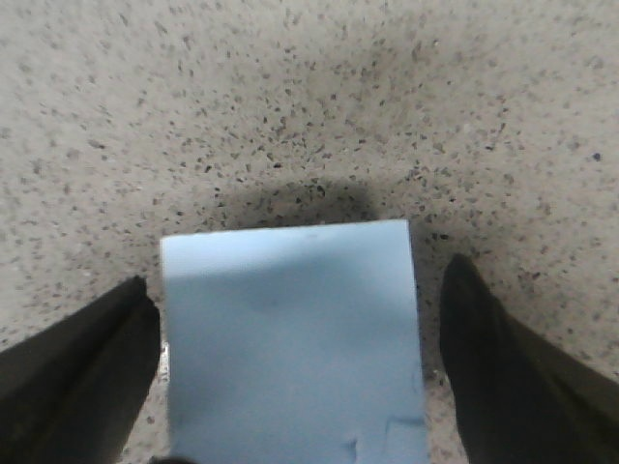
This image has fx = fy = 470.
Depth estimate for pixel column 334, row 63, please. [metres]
0.175 m.

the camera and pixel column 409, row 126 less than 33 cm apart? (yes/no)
Yes.

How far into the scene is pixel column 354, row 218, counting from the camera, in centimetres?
17.0 cm.

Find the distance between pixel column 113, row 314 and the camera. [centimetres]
9.0 cm.

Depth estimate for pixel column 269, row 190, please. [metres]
0.172 m.

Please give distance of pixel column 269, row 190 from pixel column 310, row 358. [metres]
0.077 m.

